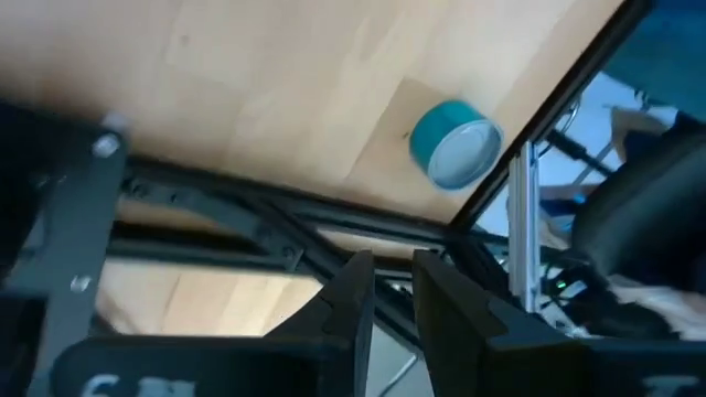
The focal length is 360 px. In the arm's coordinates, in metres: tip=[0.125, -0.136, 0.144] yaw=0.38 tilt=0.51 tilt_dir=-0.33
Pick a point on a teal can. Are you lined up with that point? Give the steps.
Teal can: pixel (457, 138)
Going straight down, the gripper lands at: (275, 91)
Error right in the picture: about 0.117 m
Error up in the picture: about -0.039 m
Picture right, in the arm's axes = (cos(yaw), sin(yaw)) = (cos(0.38), sin(0.38)) = (0.929, 0.371)
Picture up, in the arm's axes = (-sin(yaw), cos(yaw)) = (-0.371, 0.929)
Move = error right * picture right + error up * picture up = 0.117 * (0.929, 0.371) + (-0.039) * (-0.371, 0.929) = (0.123, 0.007) m
Goal = tip + move = (0.125, -0.136) + (0.123, 0.007) = (0.248, -0.129) m
Distance to move = sqrt(0.123^2 + 0.007^2) = 0.123 m
Lined up (within 0.02 m)? 0.123 >= 0.02, so no
